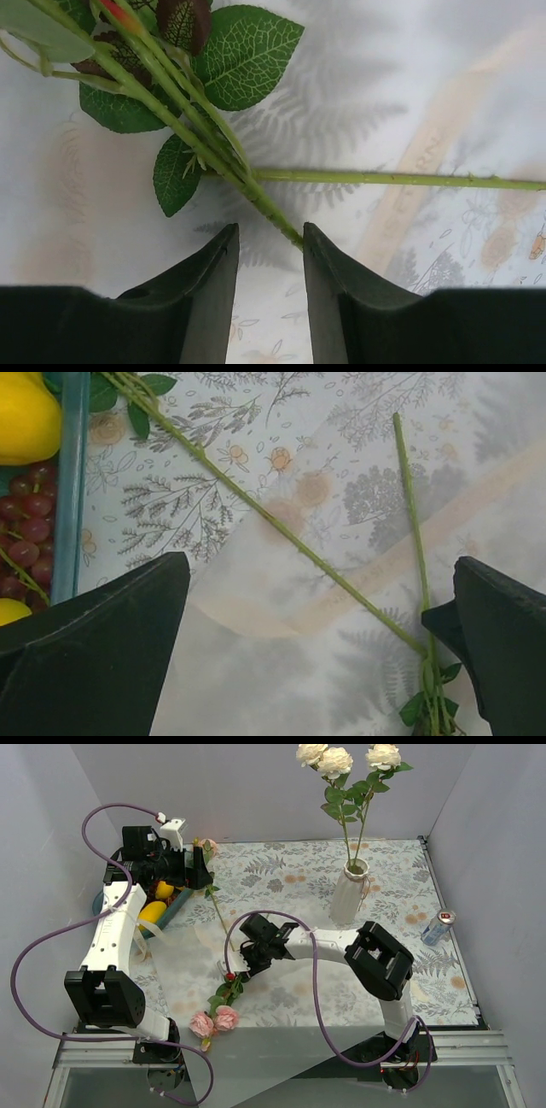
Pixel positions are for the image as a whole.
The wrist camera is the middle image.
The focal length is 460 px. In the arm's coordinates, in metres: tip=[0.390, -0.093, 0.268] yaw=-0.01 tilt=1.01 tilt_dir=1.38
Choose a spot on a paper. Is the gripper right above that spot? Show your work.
Paper: pixel (519, 517)
Where the gripper would land: (243, 559)
Gap right in the picture ≈ 0.275 m
Gap up in the picture ≈ 0.044 m
Picture right, in the arm's axes = (cos(yaw), sin(yaw)) = (cos(-0.01), sin(-0.01)) = (1.000, -0.010)
Picture up, in the arm's axes = (-sin(yaw), cos(yaw)) = (0.010, 1.000)
Move = gap right · picture right + gap up · picture up = 0.275 · (1.000, -0.010) + 0.044 · (0.010, 1.000) = (0.275, 0.041) m
Goal = tip + move = (0.390, -0.093) + (0.275, 0.041) = (0.665, -0.052) m
Distance to move = √(0.275² + 0.041²) = 0.278 m
Lined up (within 0.02 m)? 0.278 ≥ 0.02, so no
